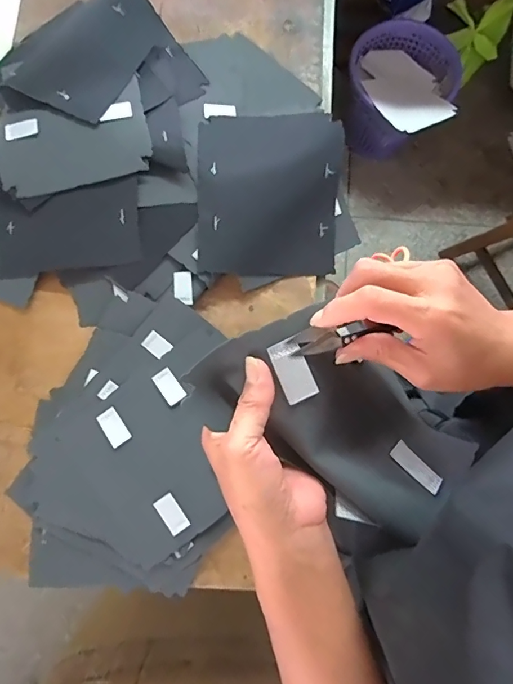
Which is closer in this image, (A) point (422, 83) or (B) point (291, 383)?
(B) point (291, 383)

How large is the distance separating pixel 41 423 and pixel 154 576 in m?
0.193

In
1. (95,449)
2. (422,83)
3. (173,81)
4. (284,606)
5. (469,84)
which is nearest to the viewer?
(284,606)

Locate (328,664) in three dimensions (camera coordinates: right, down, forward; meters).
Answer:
(0.040, 0.176, 0.266)

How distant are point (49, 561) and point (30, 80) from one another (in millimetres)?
522

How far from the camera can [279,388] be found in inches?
10.62

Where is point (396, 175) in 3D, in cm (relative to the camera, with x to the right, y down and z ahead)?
(44.8, -53.5, 138.3)

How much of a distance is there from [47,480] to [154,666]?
1.404 feet

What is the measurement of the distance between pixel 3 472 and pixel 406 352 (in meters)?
0.437

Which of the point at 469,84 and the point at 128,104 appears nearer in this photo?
the point at 128,104

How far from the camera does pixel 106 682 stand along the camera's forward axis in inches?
27.51

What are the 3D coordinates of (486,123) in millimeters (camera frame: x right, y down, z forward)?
(761, -726, 1422)

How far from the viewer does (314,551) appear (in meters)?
0.270

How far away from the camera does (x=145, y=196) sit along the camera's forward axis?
48.2 cm

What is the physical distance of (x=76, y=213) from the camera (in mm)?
482

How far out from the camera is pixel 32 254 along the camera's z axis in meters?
0.486

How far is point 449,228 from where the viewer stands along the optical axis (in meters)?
1.407

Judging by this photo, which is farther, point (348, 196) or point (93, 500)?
point (348, 196)

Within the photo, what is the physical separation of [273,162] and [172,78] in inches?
6.69

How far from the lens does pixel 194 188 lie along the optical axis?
48.5cm

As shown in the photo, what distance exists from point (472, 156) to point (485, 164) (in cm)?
5.0

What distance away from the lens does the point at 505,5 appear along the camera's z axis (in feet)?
4.123

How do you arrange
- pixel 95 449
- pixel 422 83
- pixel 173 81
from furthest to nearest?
1. pixel 422 83
2. pixel 173 81
3. pixel 95 449
